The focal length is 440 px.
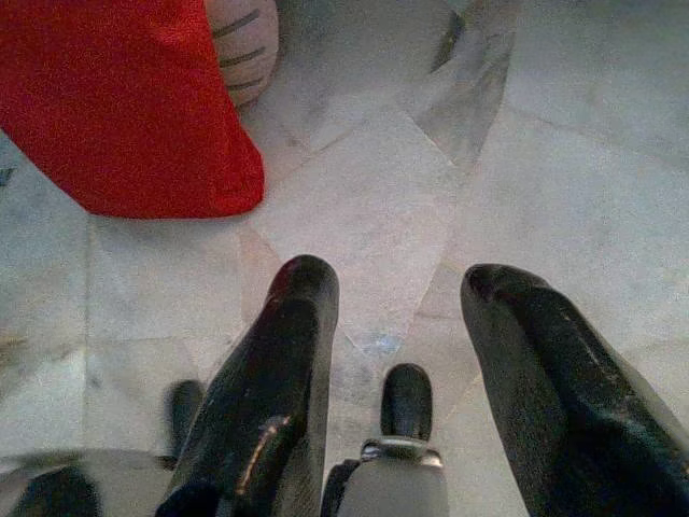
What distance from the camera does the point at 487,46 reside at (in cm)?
67.8

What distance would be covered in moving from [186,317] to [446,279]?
1.338ft

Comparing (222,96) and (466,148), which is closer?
(222,96)

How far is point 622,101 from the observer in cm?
64.8

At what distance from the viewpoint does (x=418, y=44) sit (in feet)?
2.268

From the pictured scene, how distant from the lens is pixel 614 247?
626mm

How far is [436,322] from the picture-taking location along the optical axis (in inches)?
25.01

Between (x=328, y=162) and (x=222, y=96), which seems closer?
(x=222, y=96)

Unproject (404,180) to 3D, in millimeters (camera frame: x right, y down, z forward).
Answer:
(92, -111, 668)

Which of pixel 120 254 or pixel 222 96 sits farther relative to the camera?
pixel 120 254

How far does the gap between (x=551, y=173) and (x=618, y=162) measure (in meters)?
0.098

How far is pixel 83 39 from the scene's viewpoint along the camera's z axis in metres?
0.441

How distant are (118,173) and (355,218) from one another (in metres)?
0.341

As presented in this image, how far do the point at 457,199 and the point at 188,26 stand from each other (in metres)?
0.421

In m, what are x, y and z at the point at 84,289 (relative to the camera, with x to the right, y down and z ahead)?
(-0.433, 0.061, 0.716)

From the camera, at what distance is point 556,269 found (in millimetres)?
631

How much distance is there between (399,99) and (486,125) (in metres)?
0.139

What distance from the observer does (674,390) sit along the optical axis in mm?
598

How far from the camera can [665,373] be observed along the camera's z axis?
602mm

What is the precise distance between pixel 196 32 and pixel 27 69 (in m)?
0.191

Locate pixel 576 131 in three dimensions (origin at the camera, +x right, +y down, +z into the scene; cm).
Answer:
(34.9, -18.2, 64.9)
